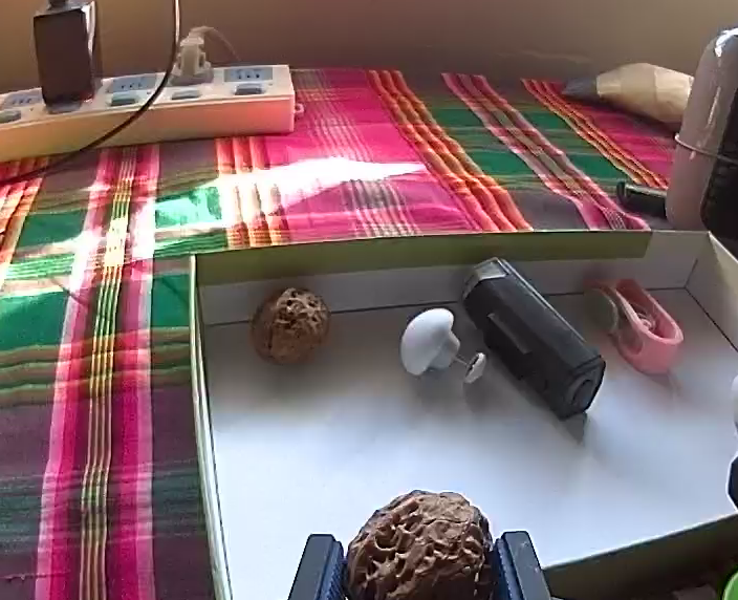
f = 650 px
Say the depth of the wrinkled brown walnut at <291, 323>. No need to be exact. approx. 23cm
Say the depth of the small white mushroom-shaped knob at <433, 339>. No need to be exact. approx. 23cm
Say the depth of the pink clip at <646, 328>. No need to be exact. approx. 25cm
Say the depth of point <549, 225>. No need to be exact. approx. 34cm
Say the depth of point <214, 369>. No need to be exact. approx. 23cm
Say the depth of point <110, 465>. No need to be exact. approx. 20cm
